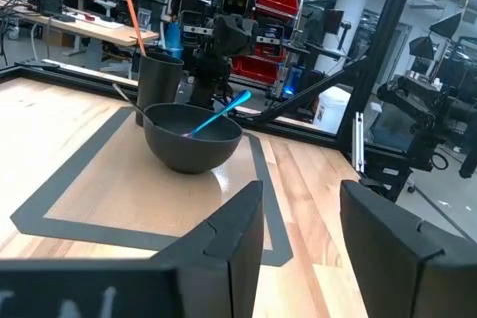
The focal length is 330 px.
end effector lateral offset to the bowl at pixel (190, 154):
left: 13 centimeters
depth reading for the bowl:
44 centimeters
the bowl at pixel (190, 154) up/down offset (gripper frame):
down: 11 centimeters
